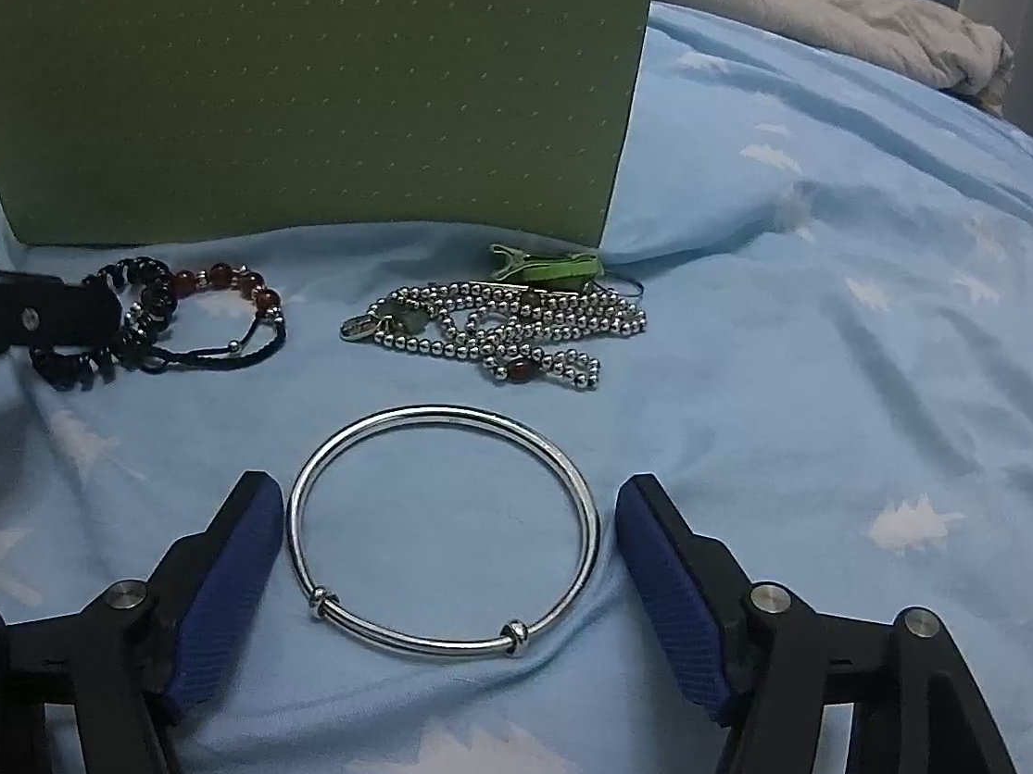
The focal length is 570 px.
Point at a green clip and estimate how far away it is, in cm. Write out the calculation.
Location: (544, 268)
Opposite edges: (499, 264), (602, 273)
Apparent span = sqrt((602 - 499)^2 + (273 - 264)^2) = 103 px
True span: about 3.3 cm
Depth = focal length * true span / apparent span = 570 * 3.3 / 103 = 18.3 cm
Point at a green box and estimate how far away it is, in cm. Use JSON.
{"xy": [312, 87], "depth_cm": 15.2}
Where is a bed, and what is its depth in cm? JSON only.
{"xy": [868, 365], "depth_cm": 14.9}
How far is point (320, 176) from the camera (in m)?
0.17
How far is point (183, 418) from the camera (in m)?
0.13
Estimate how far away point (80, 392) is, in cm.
13.3
